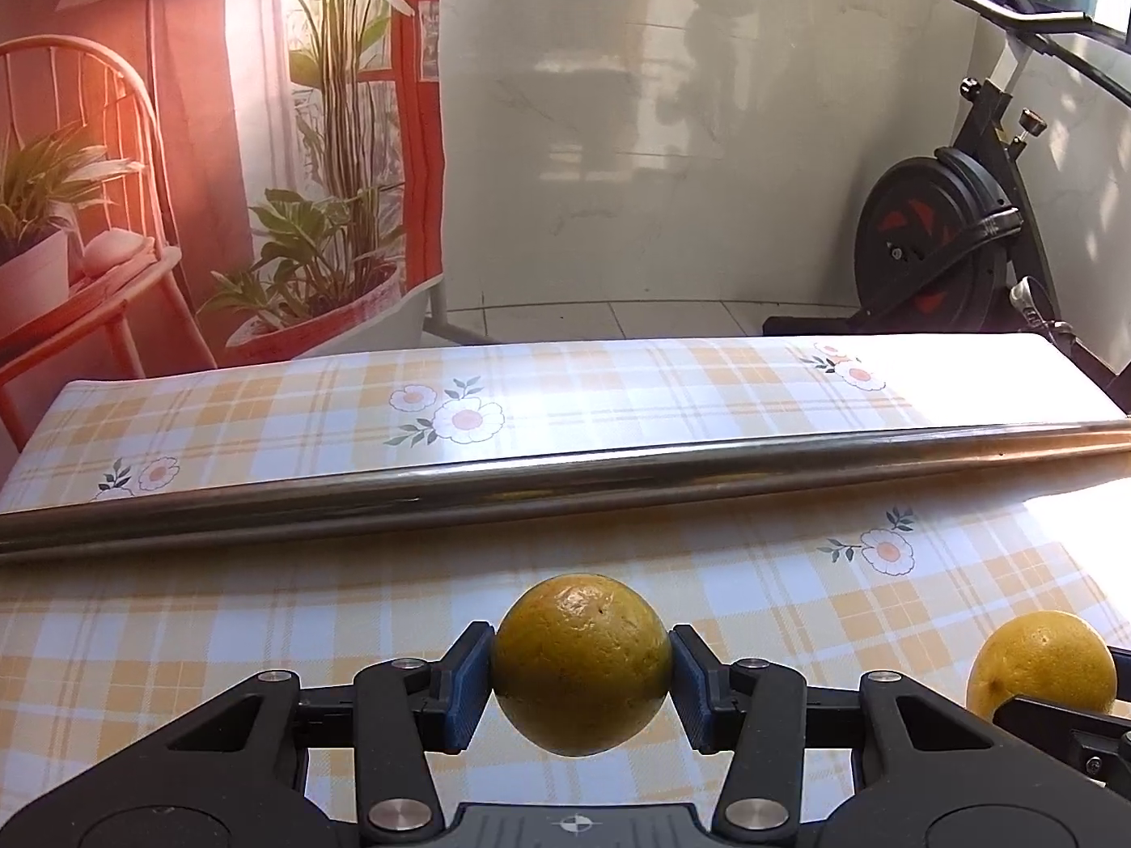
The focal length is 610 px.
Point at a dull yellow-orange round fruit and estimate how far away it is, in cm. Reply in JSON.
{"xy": [582, 663], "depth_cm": 12.2}
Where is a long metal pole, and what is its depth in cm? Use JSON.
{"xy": [590, 477], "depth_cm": 26.3}
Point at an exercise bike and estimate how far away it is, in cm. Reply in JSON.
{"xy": [962, 230], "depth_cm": 91.3}
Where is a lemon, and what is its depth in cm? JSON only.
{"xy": [1043, 663], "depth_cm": 14.0}
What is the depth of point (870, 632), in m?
0.239
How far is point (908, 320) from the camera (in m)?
1.140
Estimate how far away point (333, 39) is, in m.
0.615
